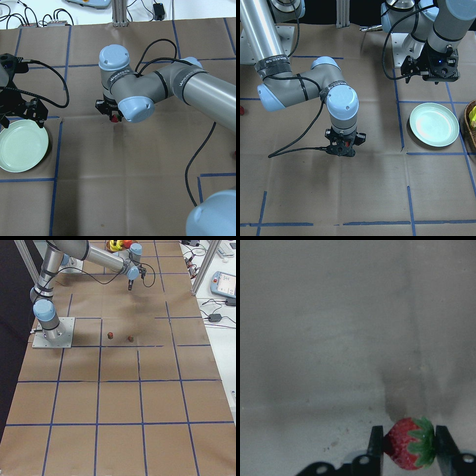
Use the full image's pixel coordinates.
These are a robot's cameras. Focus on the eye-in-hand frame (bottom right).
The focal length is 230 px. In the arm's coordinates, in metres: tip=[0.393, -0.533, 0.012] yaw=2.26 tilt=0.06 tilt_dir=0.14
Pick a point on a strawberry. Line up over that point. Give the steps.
Strawberry: at (403, 450)
Going straight down, the gripper lands at: (409, 440)
Error right in the picture ≈ -0.004 m
Error up in the picture ≈ 0.006 m, ignoring height (the point only appears below the landing spot because of the viewpoint)
Picture right, in the arm's axes = (cos(yaw), sin(yaw)) = (cos(2.26), sin(2.26)) = (-0.636, 0.772)
Picture up, in the arm's axes = (-sin(yaw), cos(yaw)) = (-0.772, -0.636)
Move = error right × picture right + error up × picture up = -0.004 × (-0.636, 0.772) + 0.006 × (-0.772, -0.636) = (-0.002, -0.007) m
Target = tip + move = (0.393, -0.533) + (-0.002, -0.007) = (0.391, -0.540) m
Length of the move = √((-0.002)² + (-0.007)²) = 0.007 m
Lined up before the move (within 0.02 m)? 0.007 < 0.02, so yes
